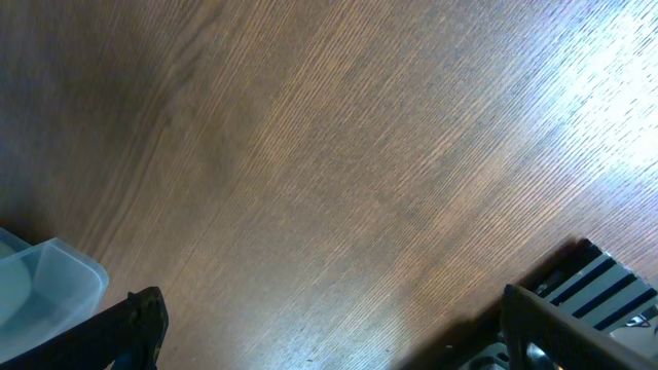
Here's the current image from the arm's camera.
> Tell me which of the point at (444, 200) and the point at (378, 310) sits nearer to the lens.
the point at (444, 200)
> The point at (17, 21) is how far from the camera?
10.5 in
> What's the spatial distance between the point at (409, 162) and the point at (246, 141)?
5.2 in
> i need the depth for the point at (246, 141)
10.7 in
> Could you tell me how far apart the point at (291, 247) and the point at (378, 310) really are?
4.0 in
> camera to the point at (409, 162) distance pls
10.1 in
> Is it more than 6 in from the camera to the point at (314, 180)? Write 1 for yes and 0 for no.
1
